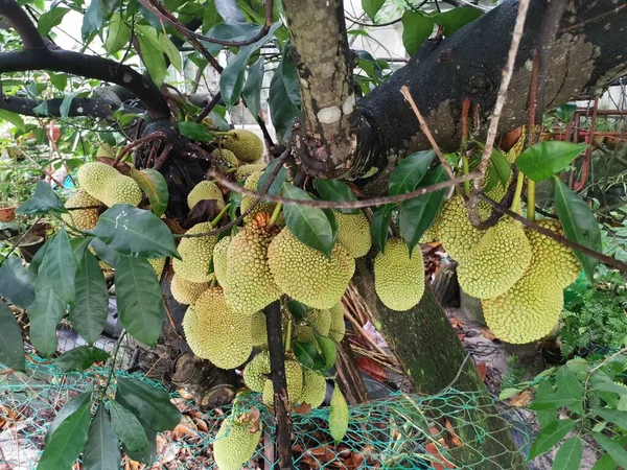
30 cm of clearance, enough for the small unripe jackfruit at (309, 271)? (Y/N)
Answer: Y
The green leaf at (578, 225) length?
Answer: I'd put the green leaf at (578, 225) at 17.2 cm.
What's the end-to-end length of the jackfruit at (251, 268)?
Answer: Roughly 20.6 cm at its longest.
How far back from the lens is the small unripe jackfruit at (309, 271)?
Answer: Close to 114.3 cm.
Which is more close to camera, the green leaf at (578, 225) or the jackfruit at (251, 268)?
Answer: The green leaf is closest.
